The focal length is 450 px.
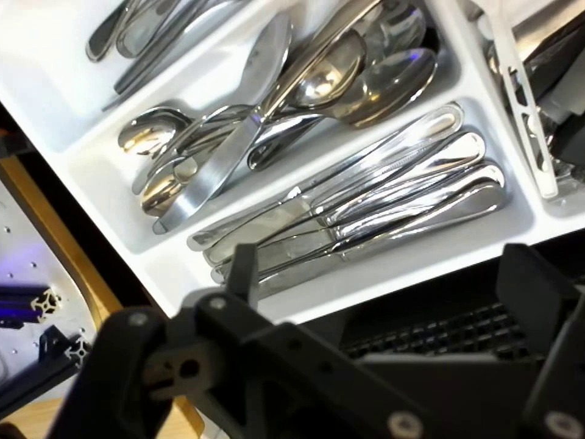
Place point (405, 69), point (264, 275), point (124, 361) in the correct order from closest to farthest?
1. point (124, 361)
2. point (405, 69)
3. point (264, 275)

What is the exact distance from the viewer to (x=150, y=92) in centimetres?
28.7

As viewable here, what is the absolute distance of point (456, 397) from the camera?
3.31 inches

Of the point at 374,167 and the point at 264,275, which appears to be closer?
the point at 374,167

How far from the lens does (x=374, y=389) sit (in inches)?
3.04

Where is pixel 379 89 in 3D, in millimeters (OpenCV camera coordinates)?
(49, -72, 247)

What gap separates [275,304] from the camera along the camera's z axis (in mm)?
355

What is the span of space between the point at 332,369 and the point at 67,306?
43.3 cm

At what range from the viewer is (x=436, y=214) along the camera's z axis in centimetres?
29.1

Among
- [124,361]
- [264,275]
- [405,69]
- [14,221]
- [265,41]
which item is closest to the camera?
[124,361]

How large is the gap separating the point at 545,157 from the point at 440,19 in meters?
0.09

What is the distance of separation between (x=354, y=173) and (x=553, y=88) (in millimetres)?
122

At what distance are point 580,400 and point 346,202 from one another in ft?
0.79

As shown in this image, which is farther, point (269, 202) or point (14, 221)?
point (14, 221)

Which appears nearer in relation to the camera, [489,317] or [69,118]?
[489,317]

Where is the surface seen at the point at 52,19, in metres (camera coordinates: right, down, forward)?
(-0.171, -0.143, 0.321)

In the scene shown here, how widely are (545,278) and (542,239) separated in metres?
0.14

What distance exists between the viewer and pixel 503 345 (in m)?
0.26

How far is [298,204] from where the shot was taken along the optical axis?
0.32 metres

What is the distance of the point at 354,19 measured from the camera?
253mm

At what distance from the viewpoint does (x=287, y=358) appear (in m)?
0.09

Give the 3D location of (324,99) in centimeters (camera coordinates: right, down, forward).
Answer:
(2.0, -7.4, 27.4)

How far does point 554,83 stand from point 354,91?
10.3 cm
